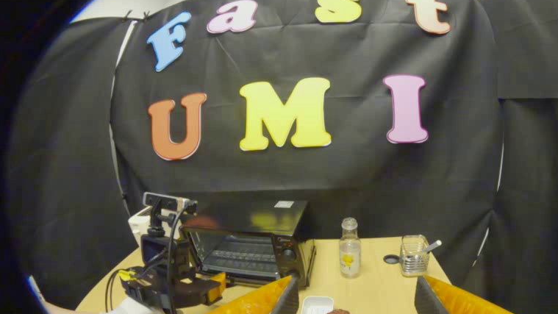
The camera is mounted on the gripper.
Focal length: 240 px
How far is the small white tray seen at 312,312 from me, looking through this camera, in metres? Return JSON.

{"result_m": 0.409}

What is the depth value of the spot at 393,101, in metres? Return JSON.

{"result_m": 0.781}

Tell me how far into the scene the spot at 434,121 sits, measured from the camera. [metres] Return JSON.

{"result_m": 0.746}

